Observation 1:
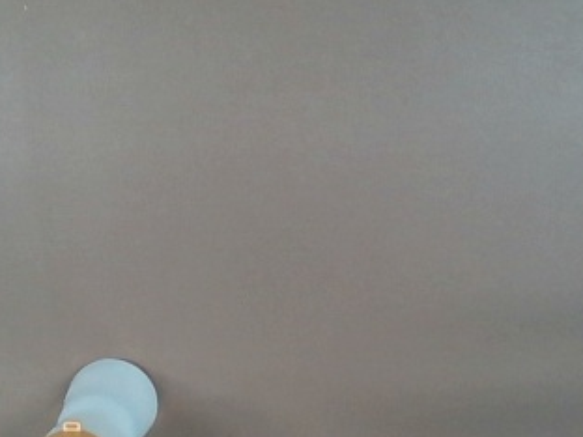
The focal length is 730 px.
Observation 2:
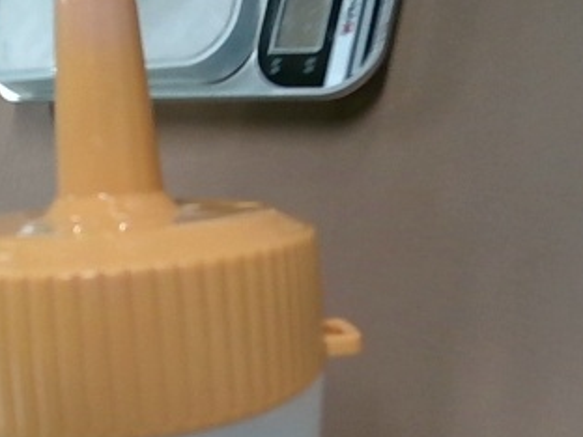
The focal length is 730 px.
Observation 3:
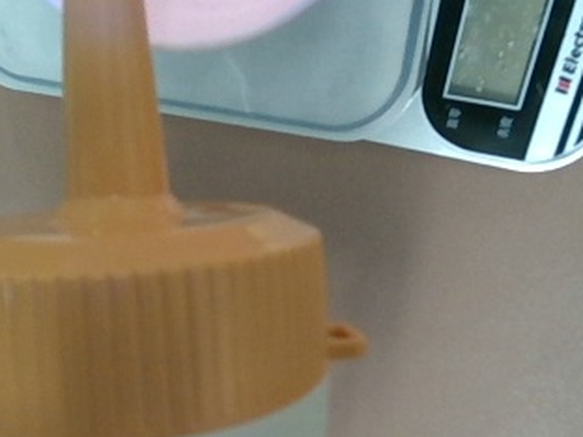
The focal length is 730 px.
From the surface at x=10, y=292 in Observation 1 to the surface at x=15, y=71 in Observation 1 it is 16.6 cm.
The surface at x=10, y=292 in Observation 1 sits 53.9 cm from the camera.
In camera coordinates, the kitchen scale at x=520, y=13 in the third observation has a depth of 20.2 cm.
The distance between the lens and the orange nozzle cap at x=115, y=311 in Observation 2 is 7.1 cm.
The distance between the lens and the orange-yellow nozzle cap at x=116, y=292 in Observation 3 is 7.5 cm.
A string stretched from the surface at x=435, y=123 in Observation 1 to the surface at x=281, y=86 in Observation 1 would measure 11.8 cm.
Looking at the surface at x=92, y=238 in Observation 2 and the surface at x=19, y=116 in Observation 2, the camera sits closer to the surface at x=92, y=238 in Observation 2.
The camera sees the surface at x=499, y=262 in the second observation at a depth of 24.7 cm.
